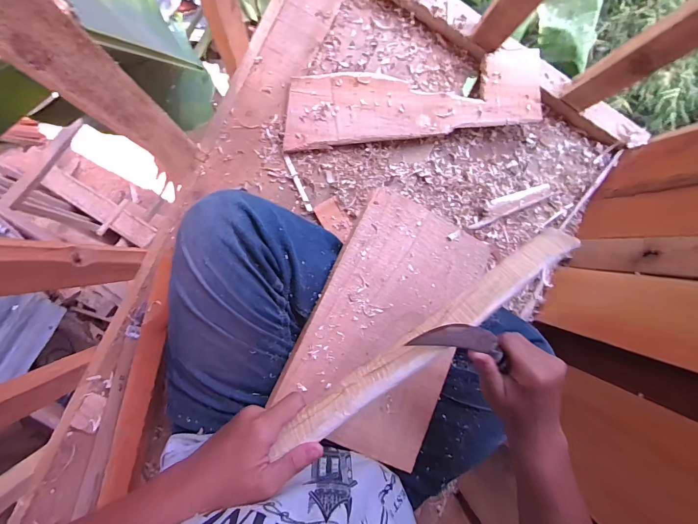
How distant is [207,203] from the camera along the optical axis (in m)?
0.379

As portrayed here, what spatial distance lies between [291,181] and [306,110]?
122mm

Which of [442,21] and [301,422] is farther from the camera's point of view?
[442,21]

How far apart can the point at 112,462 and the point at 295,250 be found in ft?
1.677

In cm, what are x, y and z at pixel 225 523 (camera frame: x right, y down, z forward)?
(-9.5, 20.1, 25.9)

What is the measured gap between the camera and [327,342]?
1.371 ft

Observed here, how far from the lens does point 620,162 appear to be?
0.658 m

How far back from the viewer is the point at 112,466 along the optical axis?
22.38 inches

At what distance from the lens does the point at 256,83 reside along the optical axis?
58.8cm

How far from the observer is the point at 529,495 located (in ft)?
1.165

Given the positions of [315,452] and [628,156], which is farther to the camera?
[628,156]

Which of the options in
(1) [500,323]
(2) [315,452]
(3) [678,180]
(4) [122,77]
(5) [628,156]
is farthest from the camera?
(5) [628,156]

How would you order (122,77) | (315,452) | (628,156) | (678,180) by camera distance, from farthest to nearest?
1. (628,156)
2. (678,180)
3. (122,77)
4. (315,452)

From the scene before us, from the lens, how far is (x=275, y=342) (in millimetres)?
420

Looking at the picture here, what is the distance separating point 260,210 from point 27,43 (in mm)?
219

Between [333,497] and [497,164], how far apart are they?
0.617 m

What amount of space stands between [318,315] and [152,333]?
311mm

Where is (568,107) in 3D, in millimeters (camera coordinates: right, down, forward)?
(419, -296, 644)

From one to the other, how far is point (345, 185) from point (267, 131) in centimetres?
16.4

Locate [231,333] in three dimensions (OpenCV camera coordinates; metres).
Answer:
(-0.139, 0.085, 0.399)

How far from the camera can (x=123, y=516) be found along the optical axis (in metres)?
0.286

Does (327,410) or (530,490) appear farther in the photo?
(530,490)

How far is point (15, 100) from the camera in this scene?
0.616m
